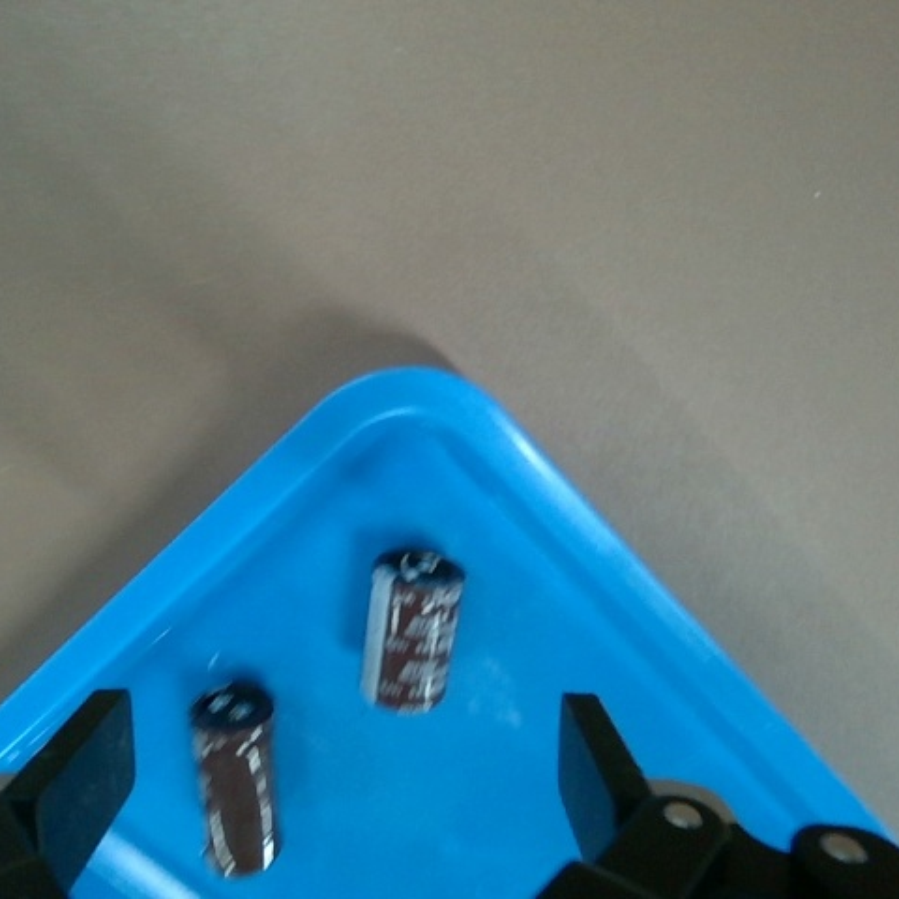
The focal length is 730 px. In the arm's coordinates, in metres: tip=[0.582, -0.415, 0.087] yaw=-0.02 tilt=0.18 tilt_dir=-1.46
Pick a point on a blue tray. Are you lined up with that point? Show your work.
Blue tray: pixel (437, 804)
Spot straight below the gripper: (355, 566)
Gap right in the image ~ 0.029 m
Gap up in the image ~ -0.103 m
Image right, in the arm's axes = (cos(yaw), sin(yaw)) = (cos(-0.02), sin(-0.02)) = (1.000, -0.020)
Image up, in the arm's axes = (-sin(yaw), cos(yaw)) = (0.020, 1.000)
Move = gap right * image right + gap up * image up = 0.029 * (1.000, -0.020) + (-0.103) * (0.020, 1.000) = (0.027, -0.104) m
Goal = tip + move = (0.582, -0.415) + (0.027, -0.104) = (0.609, -0.519) m
Length of the move = sqrt(0.027**2 + (-0.104)**2) = 0.107 m
Lined up (within 0.02 m)? 0.107 >= 0.02, so no
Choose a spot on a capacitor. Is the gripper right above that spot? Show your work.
Capacitor: pixel (416, 581)
Spot straight below the gripper: (355, 566)
Gap right in the image ~ 0.020 m
Gap up in the image ~ 0.005 m (measured parallel to the ground, though from here the point appears below the landing spot)
Image right, in the arm's axes = (cos(yaw), sin(yaw)) = (cos(-0.02), sin(-0.02)) = (1.000, -0.020)
Image up, in the arm's axes = (-sin(yaw), cos(yaw)) = (0.020, 1.000)
Move = gap right * image right + gap up * image up = 0.020 * (1.000, -0.020) + 0.005 * (0.020, 1.000) = (0.020, 0.005) m
Goal = tip + move = (0.582, -0.415) + (0.020, 0.005) = (0.602, -0.410) m
Length of the move = sqrt(0.020**2 + 0.005**2) = 0.021 m
Lined up (within 0.02 m)? 0.021 >= 0.02, so no
